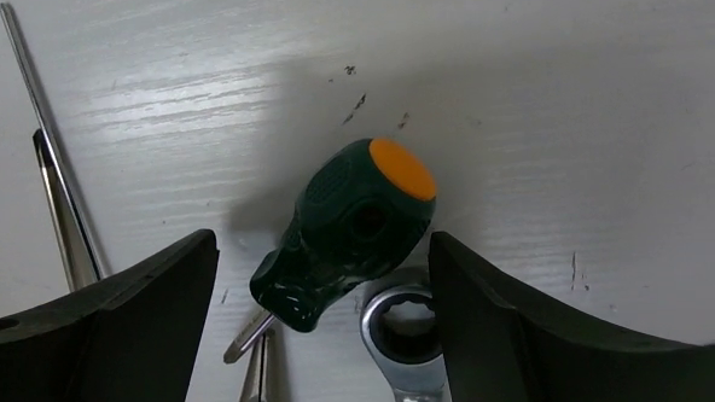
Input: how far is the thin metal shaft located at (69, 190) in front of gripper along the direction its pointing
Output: The approach-axis offset between the TCP and the thin metal shaft located at (69, 190) is 1.8 centimetres.
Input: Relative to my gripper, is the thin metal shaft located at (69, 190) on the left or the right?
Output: With the gripper as reference, the thin metal shaft located at (69, 190) sits to the left.
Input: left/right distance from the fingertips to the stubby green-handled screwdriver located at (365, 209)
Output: The side offset from the fingertips to the stubby green-handled screwdriver located at (365, 209) works out to 1.2 centimetres to the right.
